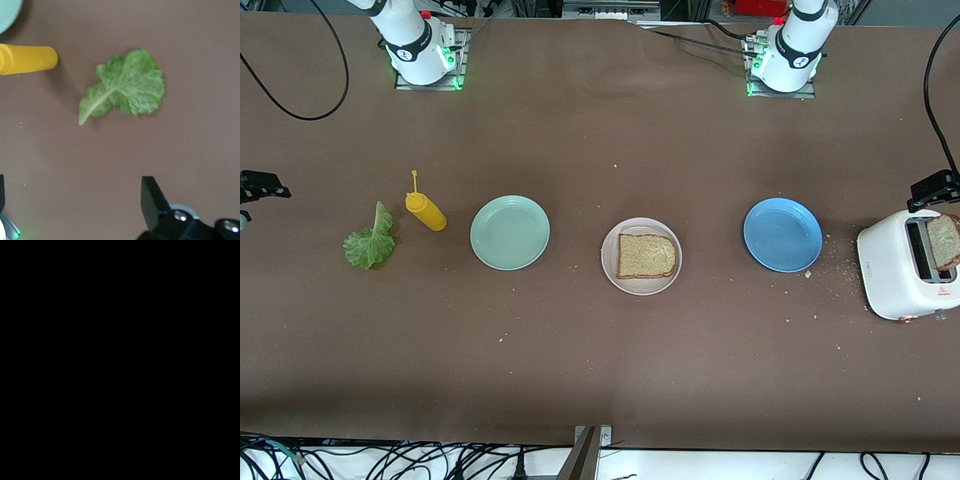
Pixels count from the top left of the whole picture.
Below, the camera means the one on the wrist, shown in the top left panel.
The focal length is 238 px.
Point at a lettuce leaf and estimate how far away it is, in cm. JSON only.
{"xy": [124, 90], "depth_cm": 40.9}
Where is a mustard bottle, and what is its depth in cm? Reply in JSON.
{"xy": [19, 60], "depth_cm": 37.8}
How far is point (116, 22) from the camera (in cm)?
41.7
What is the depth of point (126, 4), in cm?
40.6
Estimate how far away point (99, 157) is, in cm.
47.2
